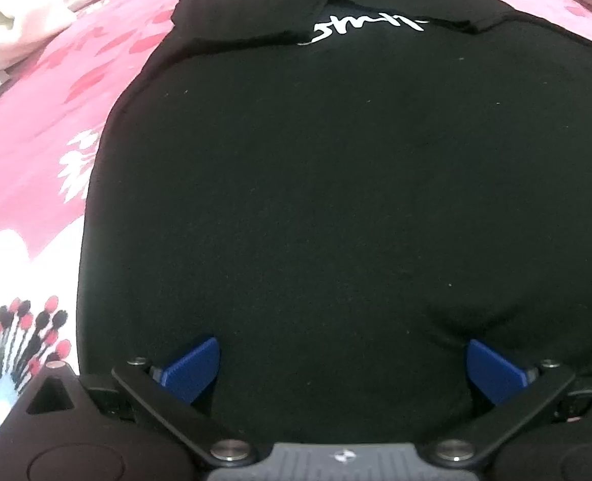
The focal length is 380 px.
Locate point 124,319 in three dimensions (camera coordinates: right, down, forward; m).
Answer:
(-0.077, 0.034, 0.155)

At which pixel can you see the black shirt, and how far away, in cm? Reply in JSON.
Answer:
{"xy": [356, 188], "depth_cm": 17.9}

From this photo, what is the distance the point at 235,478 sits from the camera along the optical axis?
0.177 feet

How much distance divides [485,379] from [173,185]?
17.5cm

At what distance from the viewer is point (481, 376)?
11.4 cm

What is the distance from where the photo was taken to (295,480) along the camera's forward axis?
5.3 centimetres

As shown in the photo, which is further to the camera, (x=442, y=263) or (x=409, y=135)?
(x=409, y=135)

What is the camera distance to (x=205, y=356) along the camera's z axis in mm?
132

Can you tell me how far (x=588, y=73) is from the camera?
228 millimetres

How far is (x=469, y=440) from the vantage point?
0.195 feet

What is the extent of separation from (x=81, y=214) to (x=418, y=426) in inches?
8.13

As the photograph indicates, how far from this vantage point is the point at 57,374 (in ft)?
0.276

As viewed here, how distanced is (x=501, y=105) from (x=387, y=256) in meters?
0.140

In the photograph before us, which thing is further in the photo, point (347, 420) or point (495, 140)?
point (495, 140)

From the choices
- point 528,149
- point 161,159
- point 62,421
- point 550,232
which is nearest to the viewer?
point 62,421

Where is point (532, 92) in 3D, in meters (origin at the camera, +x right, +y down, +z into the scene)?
(0.162, -0.106, 0.213)

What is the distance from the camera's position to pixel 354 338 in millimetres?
139

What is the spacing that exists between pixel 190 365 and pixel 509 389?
0.102 metres
